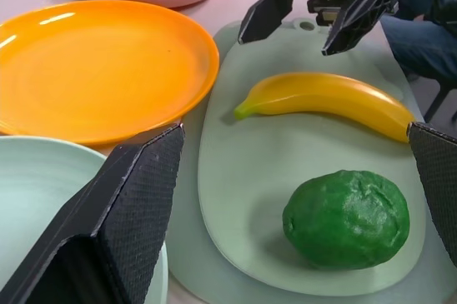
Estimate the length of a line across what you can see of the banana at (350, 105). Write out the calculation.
True size ~ 13.8 cm
Endpoints: (250, 91), (412, 114)
Apparent size = sqrt((412 - 250)**2 + (114 - 91)**2) = 164 px
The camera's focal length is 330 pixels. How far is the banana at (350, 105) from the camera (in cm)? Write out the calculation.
Depth = focal length * true size / apparent size = 330 * 13.8 / 164 = 27.8 cm
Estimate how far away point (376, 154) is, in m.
0.263
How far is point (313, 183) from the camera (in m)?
0.185
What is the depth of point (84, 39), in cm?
31.3
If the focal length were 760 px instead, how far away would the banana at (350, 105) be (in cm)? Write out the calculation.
Depth = focal length * true size / apparent size = 760 * 13.8 / 164 = 64.0 cm
